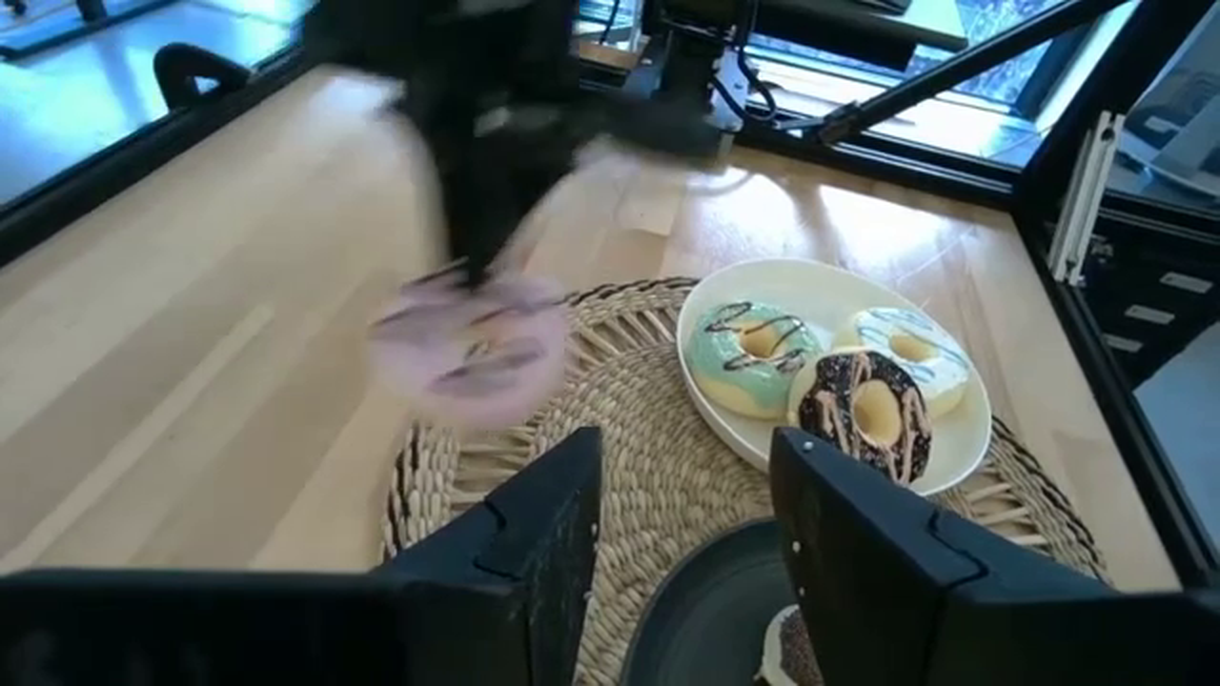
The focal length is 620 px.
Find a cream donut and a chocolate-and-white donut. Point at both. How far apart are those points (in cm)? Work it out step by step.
Cream donut: at (896, 332), depth ≈ 38.7 cm
Chocolate-and-white donut: at (858, 406), depth ≈ 32.5 cm
Offset across the image ≈ 6.4 cm
Depth offset = 38.7 - 32.5 = 6.2 cm
Straight-line distance = √(offset across the image² + depth offset²) = √(6.4² + 6.2²) = 8.9 cm
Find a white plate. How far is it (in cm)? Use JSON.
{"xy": [811, 288], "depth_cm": 43.9}
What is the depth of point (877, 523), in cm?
7.0
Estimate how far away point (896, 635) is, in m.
0.06
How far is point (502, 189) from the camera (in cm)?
23.8
